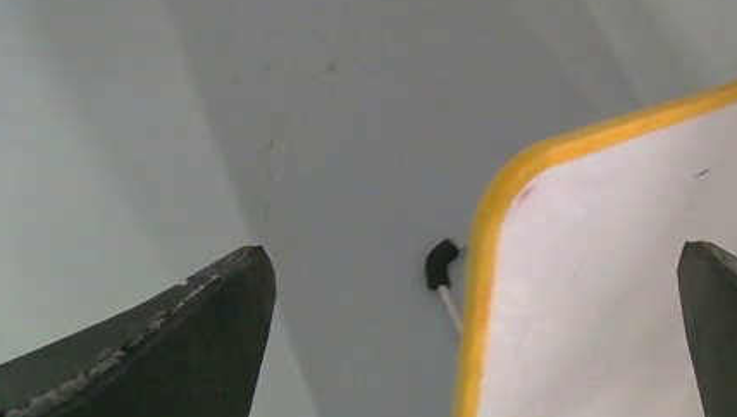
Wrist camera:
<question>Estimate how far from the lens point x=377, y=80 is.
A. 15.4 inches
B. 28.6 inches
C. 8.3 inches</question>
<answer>A. 15.4 inches</answer>
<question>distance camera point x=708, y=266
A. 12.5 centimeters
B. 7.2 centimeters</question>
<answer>A. 12.5 centimeters</answer>
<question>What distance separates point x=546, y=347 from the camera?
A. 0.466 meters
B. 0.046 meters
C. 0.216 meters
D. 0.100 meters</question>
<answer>C. 0.216 meters</answer>
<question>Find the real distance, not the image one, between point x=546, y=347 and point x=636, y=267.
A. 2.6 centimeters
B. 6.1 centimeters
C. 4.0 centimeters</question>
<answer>C. 4.0 centimeters</answer>
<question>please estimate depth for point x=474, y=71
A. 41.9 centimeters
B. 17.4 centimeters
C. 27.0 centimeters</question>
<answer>A. 41.9 centimeters</answer>
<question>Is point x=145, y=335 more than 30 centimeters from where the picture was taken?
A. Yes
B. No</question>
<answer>B. No</answer>
